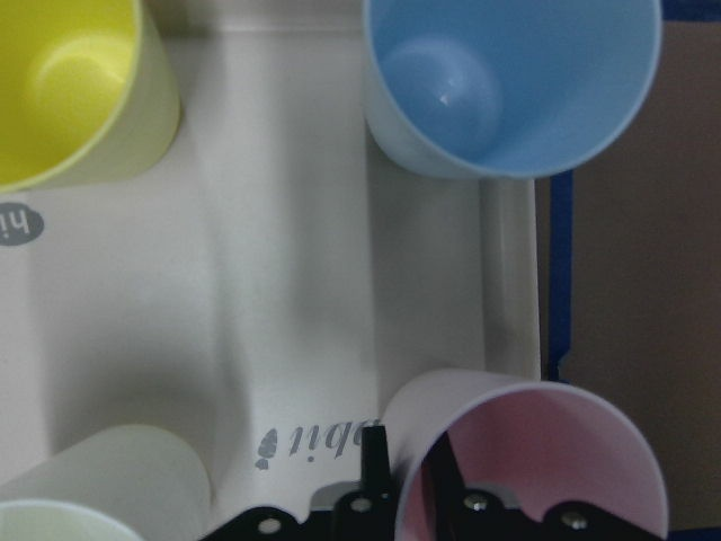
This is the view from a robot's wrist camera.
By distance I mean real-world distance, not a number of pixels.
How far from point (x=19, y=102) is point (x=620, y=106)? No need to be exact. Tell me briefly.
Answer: Straight line: 199mm.
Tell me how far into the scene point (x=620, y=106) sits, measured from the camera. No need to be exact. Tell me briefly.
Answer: Somewhere near 139mm.
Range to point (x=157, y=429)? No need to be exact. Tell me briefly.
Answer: Somewhere near 208mm.
